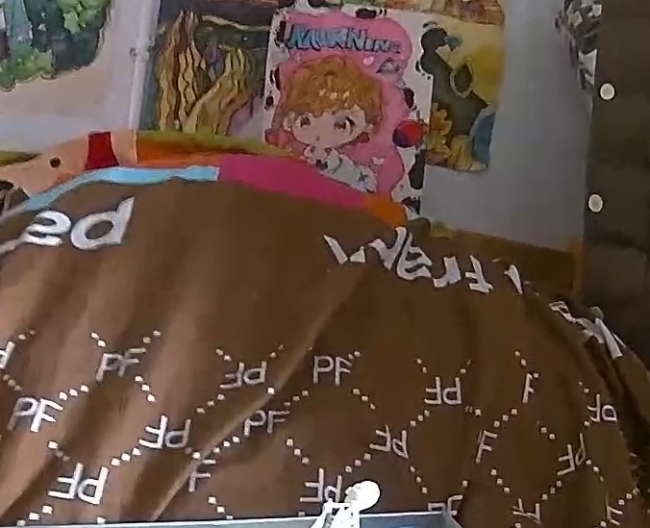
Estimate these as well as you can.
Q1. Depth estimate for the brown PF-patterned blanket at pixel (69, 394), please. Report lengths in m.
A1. 0.469 m.

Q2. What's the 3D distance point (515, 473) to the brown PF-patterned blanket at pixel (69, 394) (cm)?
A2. 35.2 cm.

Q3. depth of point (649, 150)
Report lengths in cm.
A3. 79.7 cm.

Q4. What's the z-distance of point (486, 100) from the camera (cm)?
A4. 109.7 cm.

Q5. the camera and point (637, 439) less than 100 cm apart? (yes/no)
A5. Yes.

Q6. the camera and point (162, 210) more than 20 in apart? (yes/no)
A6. Yes.

